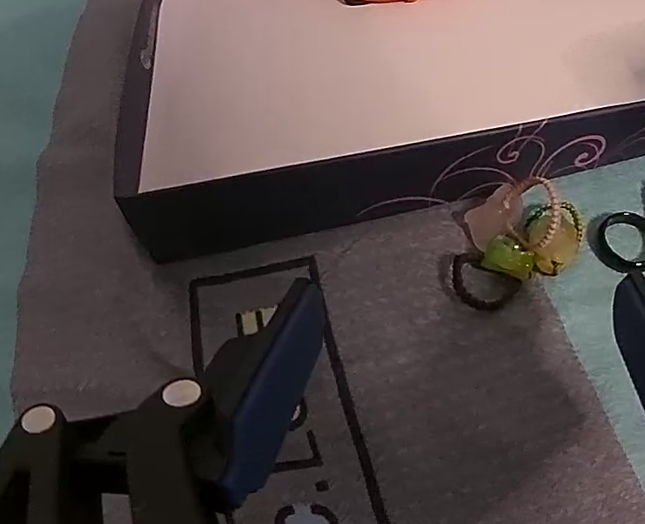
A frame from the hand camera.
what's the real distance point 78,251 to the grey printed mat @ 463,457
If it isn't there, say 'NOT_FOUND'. 5.3 in.
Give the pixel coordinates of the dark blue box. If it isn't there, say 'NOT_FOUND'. 376,187
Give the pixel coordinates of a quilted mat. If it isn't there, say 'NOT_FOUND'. NOT_FOUND
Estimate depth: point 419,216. 6.5 in.
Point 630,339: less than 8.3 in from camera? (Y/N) Y.
